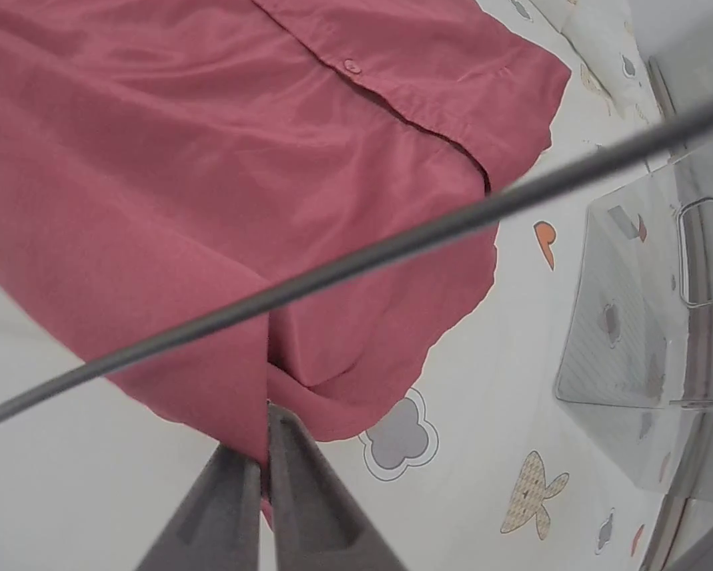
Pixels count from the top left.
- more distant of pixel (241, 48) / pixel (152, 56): pixel (241, 48)
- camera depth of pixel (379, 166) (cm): 18
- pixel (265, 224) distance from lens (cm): 15
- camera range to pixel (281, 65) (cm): 17
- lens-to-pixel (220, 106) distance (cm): 15
